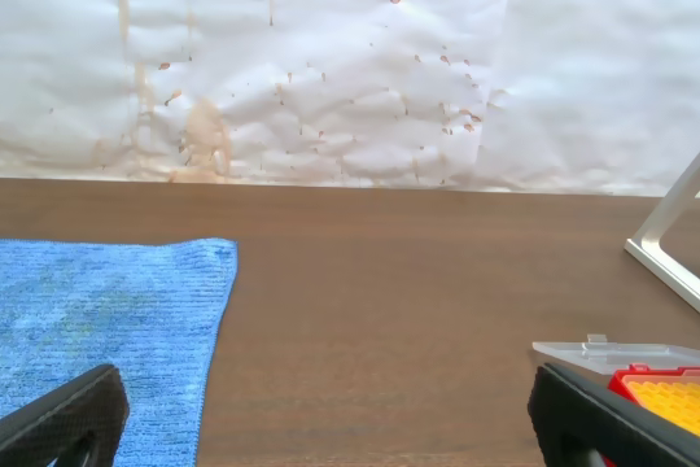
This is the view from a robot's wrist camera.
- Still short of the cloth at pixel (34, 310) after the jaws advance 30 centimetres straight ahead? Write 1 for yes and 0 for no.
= 0
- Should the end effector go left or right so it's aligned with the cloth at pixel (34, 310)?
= left
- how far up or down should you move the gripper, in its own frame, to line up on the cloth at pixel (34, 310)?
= down 14.7 centimetres
